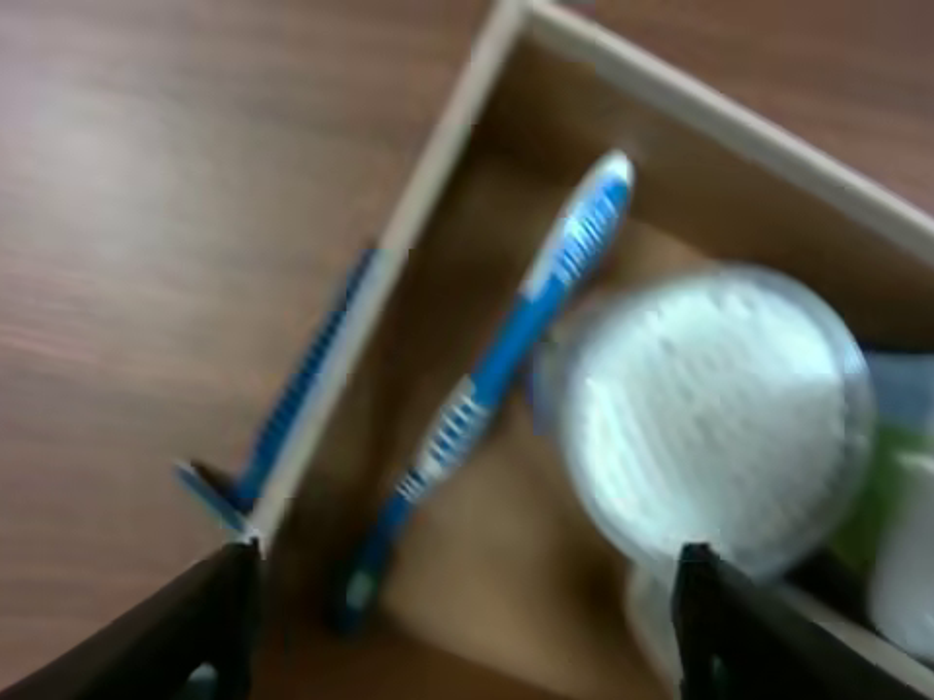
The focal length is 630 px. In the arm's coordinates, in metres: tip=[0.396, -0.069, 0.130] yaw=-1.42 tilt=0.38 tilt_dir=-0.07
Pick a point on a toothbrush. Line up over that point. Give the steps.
Toothbrush: pixel (491, 380)
Going straight down, the gripper lands at: (440, 428)
Offset right in the picture ≈ 0.016 m
Offset up in the picture ≈ 0.017 m
Picture right, in the arm's axes = (cos(yaw), sin(yaw)) = (cos(-1.42), sin(-1.42)) = (0.150, -0.989)
Picture up, in the arm's axes = (-sin(yaw), cos(yaw)) = (0.989, 0.150)
Move = offset right · picture right + offset up · picture up = 0.016 · (0.150, -0.989) + 0.017 · (0.989, 0.150) = (0.019, -0.013) m
Goal = tip + move = (0.396, -0.069) + (0.019, -0.013) = (0.415, -0.082) m
Distance to move = √(0.019² + (-0.013)²) = 0.023 m
Already lined up (within 0.02 m)? 0.023 ≥ 0.02, so no
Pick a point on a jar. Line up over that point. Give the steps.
Jar: pixel (717, 420)
Going straight down, the gripper lands at: (440, 428)
Offset right in the picture ≈ 0.064 m
Offset up in the picture ≈ 0.013 m
Picture right, in the arm's axes = (cos(yaw), sin(yaw)) = (cos(-1.42), sin(-1.42)) = (0.150, -0.989)
Picture up, in the arm's axes = (-sin(yaw), cos(yaw)) = (0.989, 0.150)
Move = offset right · picture right + offset up · picture up = 0.064 · (0.150, -0.989) + 0.013 · (0.989, 0.150) = (0.022, -0.061) m
Goal = tip + move = (0.396, -0.069) + (0.022, -0.061) = (0.418, -0.130) m
Distance to move = √(0.022² + (-0.061)²) = 0.065 m
Already lined up (within 0.02 m)? 0.065 ≥ 0.02, so no
